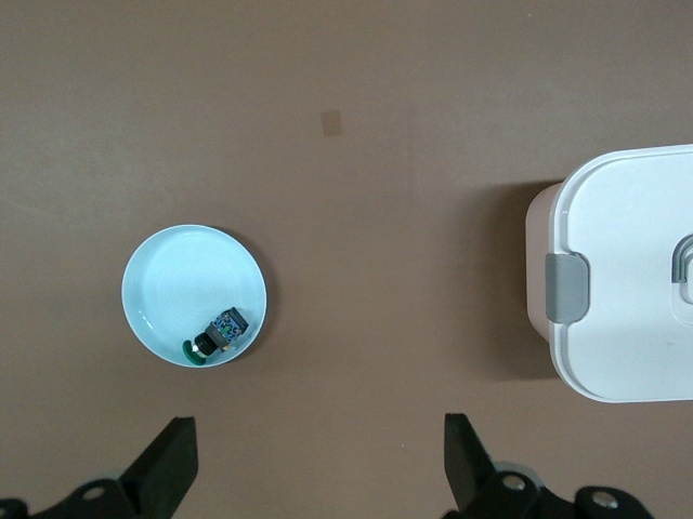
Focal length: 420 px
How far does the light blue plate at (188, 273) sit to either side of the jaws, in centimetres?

left 19.9 cm

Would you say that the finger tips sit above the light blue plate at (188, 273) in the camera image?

no

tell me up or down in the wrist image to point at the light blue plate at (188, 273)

up

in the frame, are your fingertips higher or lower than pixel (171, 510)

higher

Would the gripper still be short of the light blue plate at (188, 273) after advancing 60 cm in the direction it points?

no

